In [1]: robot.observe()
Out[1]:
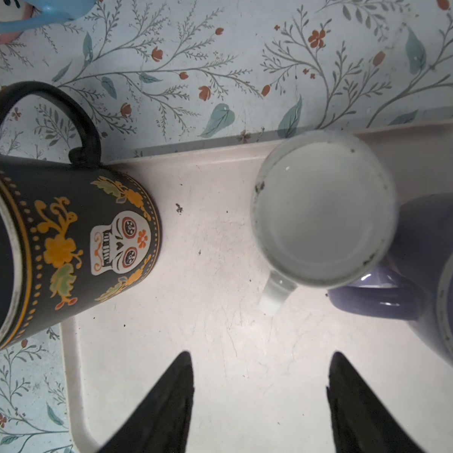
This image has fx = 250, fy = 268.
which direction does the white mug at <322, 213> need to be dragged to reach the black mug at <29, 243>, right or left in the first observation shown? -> left
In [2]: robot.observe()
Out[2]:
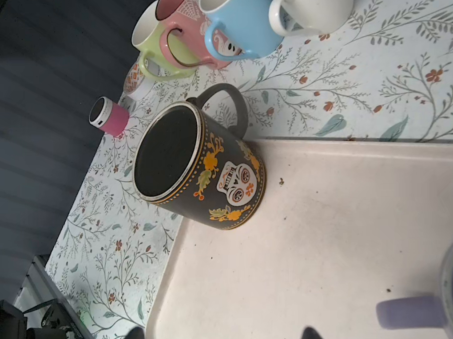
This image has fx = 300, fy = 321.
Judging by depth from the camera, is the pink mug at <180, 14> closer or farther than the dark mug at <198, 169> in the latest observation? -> farther
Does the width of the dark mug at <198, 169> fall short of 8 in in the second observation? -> yes
